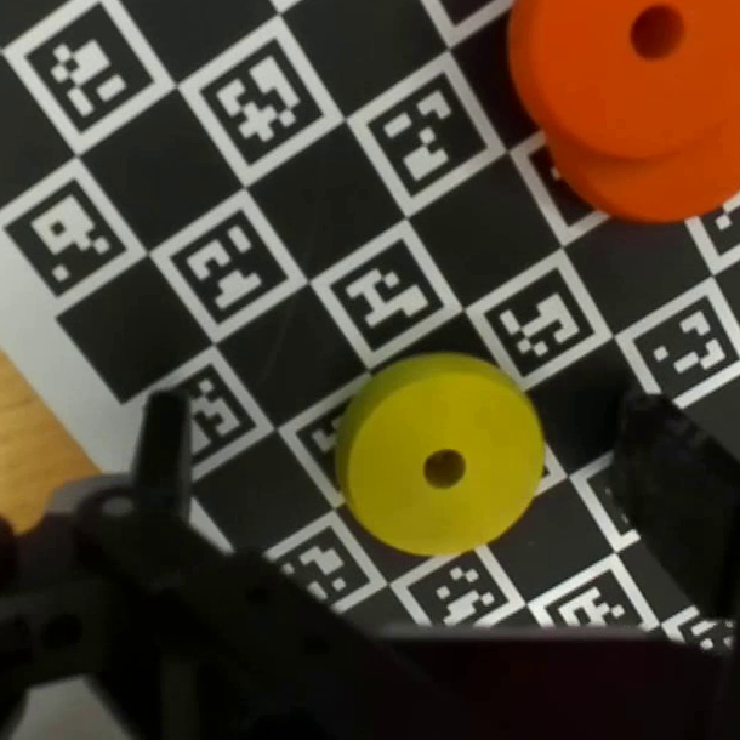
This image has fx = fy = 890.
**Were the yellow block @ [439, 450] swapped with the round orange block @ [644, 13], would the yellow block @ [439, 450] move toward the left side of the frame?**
no

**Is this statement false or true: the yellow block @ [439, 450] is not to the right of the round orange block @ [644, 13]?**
true

